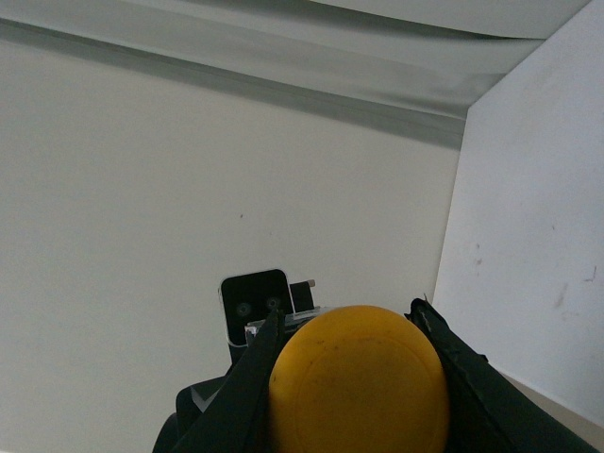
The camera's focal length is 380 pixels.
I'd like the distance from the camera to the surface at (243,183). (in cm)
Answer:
Estimated at 76.7 centimeters.
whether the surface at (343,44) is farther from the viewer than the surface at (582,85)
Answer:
yep
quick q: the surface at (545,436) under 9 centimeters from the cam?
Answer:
yep
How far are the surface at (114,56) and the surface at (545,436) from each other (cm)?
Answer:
Estimated: 90.7 centimeters.
